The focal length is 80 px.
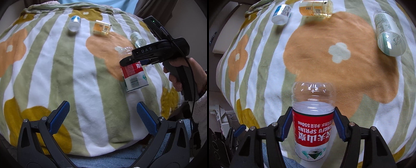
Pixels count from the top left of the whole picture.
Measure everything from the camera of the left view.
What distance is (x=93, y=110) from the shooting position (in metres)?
0.183

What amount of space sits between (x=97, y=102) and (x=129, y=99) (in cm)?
9.6

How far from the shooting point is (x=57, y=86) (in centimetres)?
18.8

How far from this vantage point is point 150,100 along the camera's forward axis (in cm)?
23.7

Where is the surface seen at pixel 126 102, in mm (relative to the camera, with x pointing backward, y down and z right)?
(-216, 67, 67)

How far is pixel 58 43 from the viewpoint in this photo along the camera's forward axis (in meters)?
0.257

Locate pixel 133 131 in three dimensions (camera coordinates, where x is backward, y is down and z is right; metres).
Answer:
(-0.182, 0.152, 0.089)

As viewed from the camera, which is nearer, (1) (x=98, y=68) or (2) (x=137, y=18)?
(1) (x=98, y=68)

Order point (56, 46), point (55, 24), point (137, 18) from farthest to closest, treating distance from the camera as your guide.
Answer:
point (137, 18) → point (55, 24) → point (56, 46)

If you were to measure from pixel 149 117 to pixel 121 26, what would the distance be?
543 millimetres

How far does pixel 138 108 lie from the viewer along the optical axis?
10.6 centimetres

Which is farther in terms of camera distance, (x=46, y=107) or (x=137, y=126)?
(x=137, y=126)

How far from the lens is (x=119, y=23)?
1.467 ft

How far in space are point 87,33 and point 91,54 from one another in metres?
0.142

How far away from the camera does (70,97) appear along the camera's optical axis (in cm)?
18.3

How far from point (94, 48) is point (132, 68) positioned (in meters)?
0.165

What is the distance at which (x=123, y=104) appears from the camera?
8.30 inches
